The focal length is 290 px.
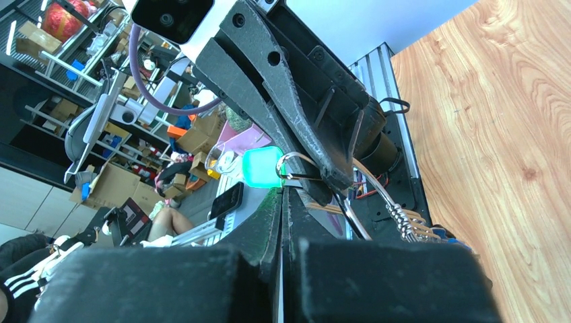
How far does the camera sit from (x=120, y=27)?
379.8 cm

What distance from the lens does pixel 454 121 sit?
0.42 metres

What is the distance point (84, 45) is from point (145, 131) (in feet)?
4.48

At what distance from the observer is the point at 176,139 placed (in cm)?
308.3

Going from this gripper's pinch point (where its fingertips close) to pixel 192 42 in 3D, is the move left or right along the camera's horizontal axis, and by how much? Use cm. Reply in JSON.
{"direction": "left", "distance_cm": 5.4}

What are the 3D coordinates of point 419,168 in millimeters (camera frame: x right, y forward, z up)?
(204, 427, -13)

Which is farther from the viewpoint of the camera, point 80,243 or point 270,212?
point 80,243

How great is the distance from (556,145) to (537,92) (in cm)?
8.1

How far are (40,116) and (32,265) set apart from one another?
3978 mm

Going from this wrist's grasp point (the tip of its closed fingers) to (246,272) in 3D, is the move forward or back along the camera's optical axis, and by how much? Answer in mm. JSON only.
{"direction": "back", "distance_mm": 109}

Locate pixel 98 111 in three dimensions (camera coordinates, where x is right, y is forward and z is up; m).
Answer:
(-0.284, 0.443, 0.075)

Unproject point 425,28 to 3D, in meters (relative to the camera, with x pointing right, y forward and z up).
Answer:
(0.300, 0.600, 0.275)

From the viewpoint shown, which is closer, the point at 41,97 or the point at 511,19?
the point at 511,19

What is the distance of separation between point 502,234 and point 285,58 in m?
0.31

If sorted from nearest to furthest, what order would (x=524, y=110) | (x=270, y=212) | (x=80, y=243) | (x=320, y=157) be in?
(x=270, y=212)
(x=320, y=157)
(x=524, y=110)
(x=80, y=243)

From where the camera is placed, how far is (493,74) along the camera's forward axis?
411 millimetres

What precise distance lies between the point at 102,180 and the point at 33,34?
2.00 metres

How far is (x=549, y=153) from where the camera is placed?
0.32 m

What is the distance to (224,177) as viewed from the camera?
2.941 feet

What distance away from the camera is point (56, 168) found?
11.930 feet

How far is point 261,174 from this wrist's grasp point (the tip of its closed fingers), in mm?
16

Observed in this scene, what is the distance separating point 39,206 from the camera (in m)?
3.34

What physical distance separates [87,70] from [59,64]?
0.31 metres

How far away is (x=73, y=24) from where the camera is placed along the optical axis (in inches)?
145.94

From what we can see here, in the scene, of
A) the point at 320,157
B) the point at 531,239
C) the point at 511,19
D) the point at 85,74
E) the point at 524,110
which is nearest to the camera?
the point at 320,157

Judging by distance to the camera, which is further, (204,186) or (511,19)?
(204,186)

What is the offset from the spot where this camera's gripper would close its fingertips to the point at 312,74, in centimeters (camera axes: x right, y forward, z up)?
(2.5, 2.9, 7.1)
